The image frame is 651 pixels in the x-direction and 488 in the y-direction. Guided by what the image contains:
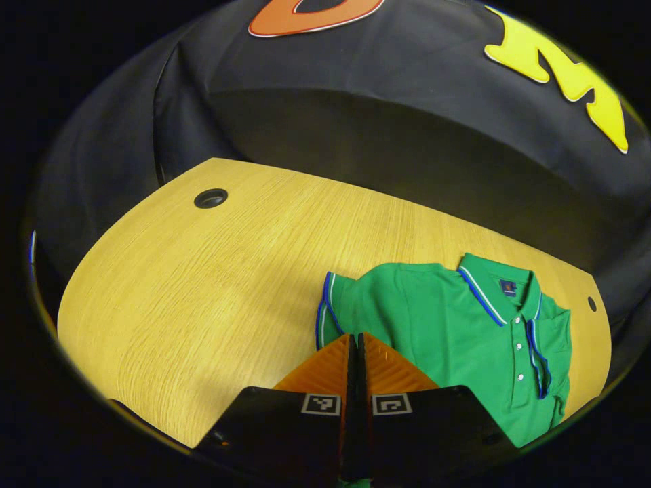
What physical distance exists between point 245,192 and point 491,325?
380 mm

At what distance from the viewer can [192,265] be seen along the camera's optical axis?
20.0 cm

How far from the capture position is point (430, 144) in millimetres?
245

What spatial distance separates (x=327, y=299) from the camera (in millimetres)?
183

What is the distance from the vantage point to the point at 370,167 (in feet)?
1.025

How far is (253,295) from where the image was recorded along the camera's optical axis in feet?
0.609

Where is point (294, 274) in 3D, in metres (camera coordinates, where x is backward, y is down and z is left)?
(-0.208, 0.033, 0.031)

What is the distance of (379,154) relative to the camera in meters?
0.289

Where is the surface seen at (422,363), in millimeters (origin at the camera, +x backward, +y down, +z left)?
(-140, 113, -76)

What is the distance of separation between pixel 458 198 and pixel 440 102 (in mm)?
174

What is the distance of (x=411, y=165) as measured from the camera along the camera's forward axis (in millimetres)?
282

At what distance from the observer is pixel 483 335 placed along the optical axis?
158mm

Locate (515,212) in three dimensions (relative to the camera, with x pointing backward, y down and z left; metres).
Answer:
(-0.254, -0.065, -0.311)

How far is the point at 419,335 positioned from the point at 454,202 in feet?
0.831

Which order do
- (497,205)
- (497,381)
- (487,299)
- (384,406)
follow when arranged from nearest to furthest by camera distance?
(384,406), (497,381), (487,299), (497,205)

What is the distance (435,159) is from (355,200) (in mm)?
138

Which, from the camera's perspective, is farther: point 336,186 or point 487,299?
point 336,186

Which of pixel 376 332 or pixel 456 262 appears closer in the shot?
pixel 376 332

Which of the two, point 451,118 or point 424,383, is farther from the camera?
point 451,118

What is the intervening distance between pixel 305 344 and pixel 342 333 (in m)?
0.032

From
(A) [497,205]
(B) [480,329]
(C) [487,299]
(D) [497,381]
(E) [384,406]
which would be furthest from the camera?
(A) [497,205]

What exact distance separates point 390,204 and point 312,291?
0.205 metres

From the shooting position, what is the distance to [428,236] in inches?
10.67
